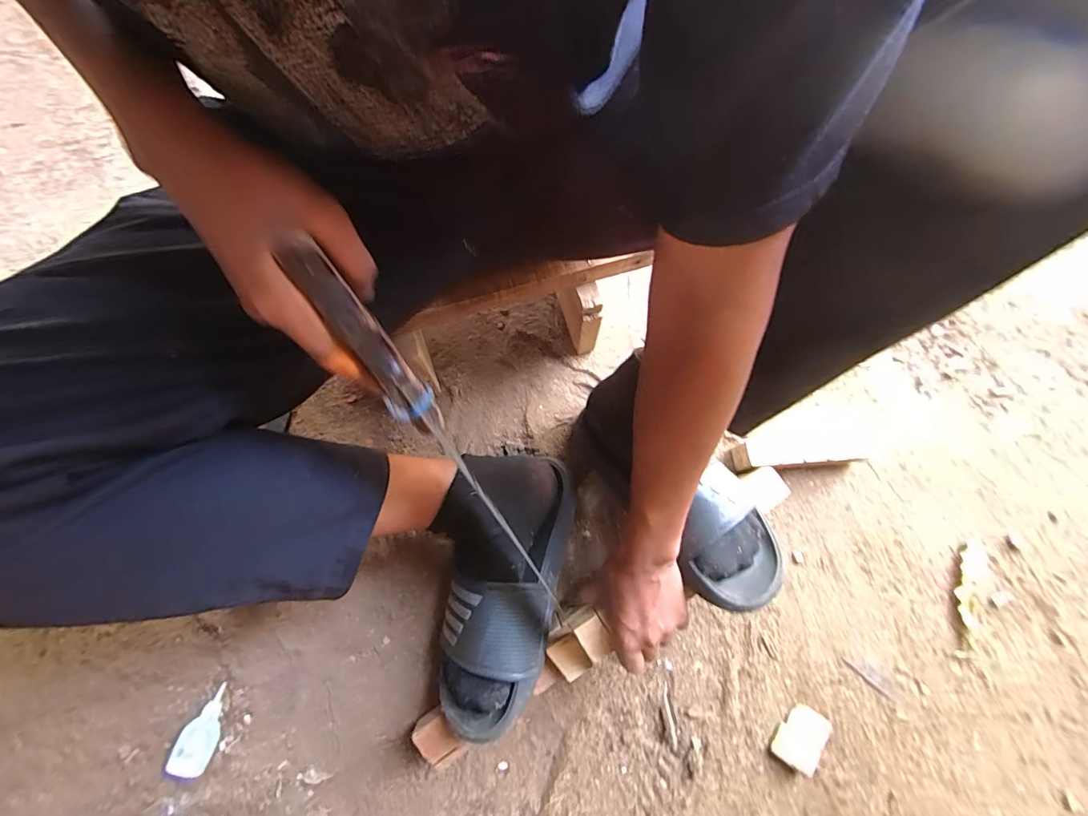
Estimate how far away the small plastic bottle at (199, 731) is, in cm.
47.5
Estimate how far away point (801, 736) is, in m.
0.474
